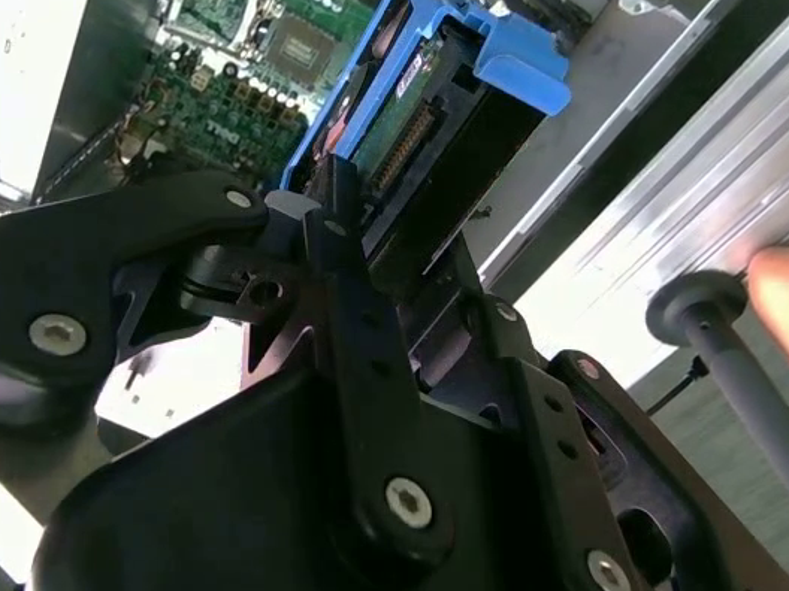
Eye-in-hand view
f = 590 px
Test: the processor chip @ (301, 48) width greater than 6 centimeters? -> no
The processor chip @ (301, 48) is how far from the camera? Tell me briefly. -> Approximately 40.6 centimeters.
